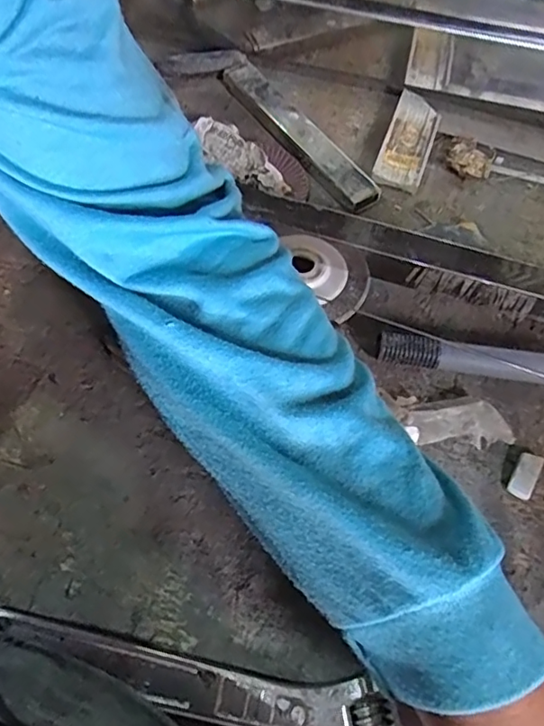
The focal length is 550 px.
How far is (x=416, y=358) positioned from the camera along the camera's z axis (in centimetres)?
33.6

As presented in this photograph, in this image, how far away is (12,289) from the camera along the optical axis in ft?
1.179

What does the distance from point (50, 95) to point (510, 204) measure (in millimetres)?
328

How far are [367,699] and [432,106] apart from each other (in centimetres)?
41.3

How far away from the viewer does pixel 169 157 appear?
0.810ft

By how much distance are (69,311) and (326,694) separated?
0.261 metres

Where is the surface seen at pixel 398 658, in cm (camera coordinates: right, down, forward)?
(4.4, 10.4, 19.4)

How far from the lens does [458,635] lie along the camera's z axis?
18.1cm

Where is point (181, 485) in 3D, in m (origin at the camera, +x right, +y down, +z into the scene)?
(-0.050, 0.067, 0.304)

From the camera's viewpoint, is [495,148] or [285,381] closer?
[285,381]

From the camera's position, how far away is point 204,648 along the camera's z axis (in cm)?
26.7

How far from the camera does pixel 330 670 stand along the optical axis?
0.265m

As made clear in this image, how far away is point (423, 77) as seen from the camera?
45.9cm

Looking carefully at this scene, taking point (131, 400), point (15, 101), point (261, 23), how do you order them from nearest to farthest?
point (15, 101) → point (131, 400) → point (261, 23)

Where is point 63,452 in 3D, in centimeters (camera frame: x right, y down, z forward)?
(-11.7, 5.0, 31.0)

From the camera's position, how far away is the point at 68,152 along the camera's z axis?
22.6 cm

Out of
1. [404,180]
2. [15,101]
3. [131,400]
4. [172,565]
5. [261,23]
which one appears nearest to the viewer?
[15,101]

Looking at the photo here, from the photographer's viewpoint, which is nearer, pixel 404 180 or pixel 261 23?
pixel 404 180

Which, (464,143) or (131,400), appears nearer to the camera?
(131,400)

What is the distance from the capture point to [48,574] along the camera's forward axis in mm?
281

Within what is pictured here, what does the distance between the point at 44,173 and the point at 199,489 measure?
0.571ft

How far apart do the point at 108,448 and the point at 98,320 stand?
8.5 cm

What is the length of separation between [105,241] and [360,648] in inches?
7.61
